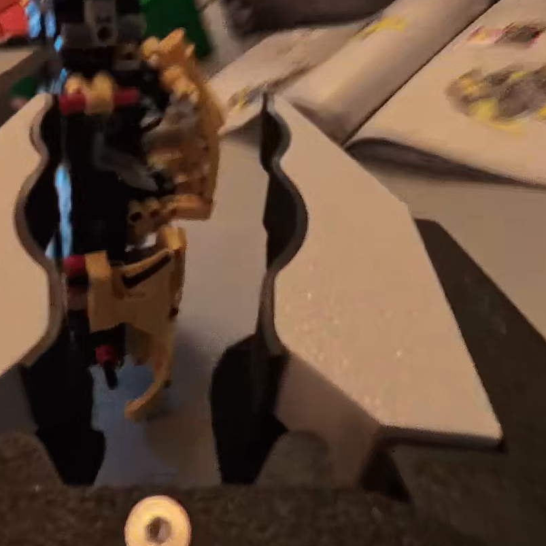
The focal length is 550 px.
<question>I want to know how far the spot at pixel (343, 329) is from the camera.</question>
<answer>About 7.9 cm from the camera.</answer>
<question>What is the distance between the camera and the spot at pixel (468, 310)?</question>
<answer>Maybe 8.5 cm.</answer>
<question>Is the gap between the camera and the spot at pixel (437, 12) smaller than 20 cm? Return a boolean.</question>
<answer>false</answer>
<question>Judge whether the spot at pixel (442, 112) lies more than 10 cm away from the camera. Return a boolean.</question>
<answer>true</answer>
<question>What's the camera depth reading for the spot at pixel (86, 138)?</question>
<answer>Its depth is about 14.3 cm.</answer>
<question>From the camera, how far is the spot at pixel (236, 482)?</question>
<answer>Its depth is about 23.1 cm.</answer>
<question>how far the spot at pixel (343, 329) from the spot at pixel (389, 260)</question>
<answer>Estimated: 1.6 cm.</answer>
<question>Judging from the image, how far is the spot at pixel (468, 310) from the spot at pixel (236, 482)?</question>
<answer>approx 16.8 cm</answer>
